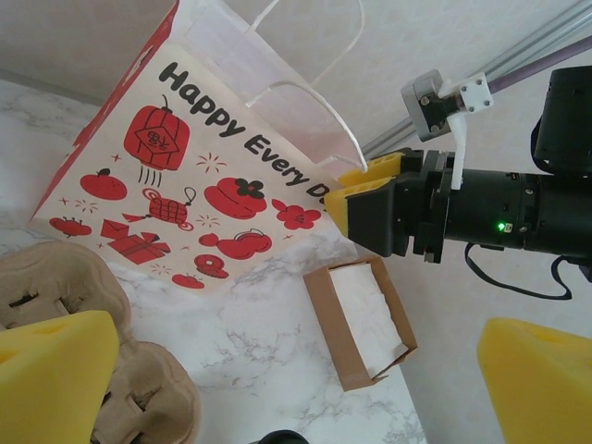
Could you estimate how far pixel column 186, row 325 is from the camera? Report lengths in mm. 444 millimetres or so.
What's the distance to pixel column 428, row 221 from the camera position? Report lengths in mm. Depth: 259 millimetres.
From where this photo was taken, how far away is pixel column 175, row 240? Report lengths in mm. I'd estimate 376 millimetres.
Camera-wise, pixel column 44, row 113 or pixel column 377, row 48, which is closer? That's pixel column 44, row 113.
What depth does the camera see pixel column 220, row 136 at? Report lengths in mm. The depth is 268 millimetres.
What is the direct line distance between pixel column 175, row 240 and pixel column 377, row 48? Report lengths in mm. Straight line: 444 millimetres.
